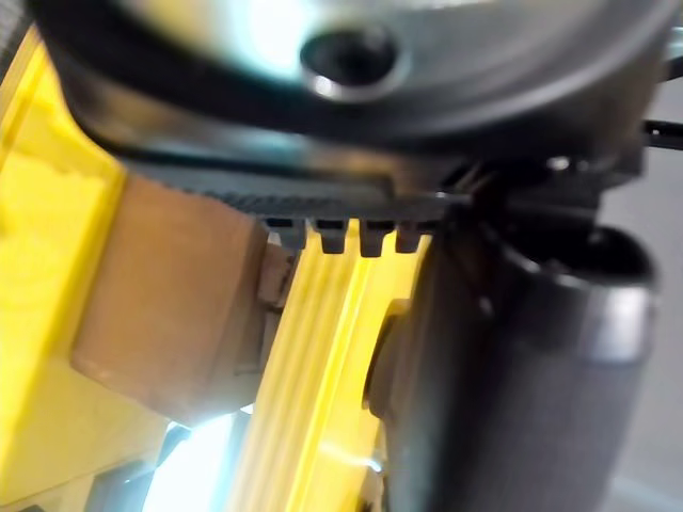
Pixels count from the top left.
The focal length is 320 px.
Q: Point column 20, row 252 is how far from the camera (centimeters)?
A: Approx. 48.8 centimeters.
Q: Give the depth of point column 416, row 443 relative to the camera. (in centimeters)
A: Approx. 6.3 centimeters.
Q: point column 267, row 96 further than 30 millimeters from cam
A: Yes.
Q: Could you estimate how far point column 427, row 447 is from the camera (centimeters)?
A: Approx. 6.0 centimeters.
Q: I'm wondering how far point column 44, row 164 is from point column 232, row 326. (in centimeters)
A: Approx. 39.3 centimeters.
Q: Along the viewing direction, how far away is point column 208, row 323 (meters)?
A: Approx. 0.465 meters.
